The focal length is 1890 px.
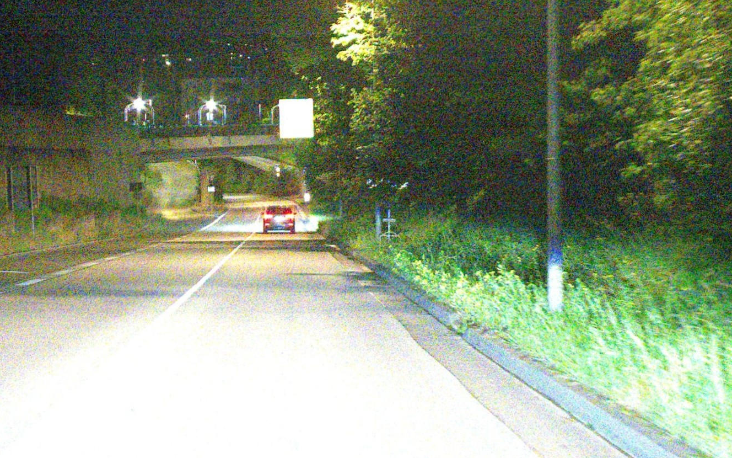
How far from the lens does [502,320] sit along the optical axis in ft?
69.1

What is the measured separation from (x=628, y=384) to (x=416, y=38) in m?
36.0

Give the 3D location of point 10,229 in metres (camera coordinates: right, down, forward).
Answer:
(-12.23, 0.03, 64.54)

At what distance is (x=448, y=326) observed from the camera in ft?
79.8

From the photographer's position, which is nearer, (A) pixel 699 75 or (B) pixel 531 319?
(A) pixel 699 75

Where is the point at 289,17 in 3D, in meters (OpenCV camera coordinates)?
(-2.68, -7.38, 66.57)

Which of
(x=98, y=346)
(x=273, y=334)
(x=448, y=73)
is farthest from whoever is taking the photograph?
(x=448, y=73)

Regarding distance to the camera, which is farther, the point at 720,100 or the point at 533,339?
the point at 533,339

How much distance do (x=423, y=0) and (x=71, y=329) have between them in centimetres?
1896

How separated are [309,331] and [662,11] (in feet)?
22.5

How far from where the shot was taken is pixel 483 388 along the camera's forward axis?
16.3m

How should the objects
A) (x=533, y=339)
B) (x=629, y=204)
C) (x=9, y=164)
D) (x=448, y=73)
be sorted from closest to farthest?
(x=533, y=339), (x=629, y=204), (x=448, y=73), (x=9, y=164)

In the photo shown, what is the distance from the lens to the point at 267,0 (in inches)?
2630

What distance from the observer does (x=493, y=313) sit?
70.5 ft

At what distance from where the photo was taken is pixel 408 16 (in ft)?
158

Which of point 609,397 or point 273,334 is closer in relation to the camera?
point 609,397

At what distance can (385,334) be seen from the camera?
22.9 meters

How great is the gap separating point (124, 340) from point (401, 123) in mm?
25646

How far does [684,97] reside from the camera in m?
16.2

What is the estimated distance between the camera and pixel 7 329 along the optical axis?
22.9 m

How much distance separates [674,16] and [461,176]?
84.4 feet

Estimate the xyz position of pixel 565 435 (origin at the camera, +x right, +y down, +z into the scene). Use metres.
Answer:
(1.34, 1.39, 12.80)

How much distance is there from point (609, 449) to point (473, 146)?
3161 centimetres
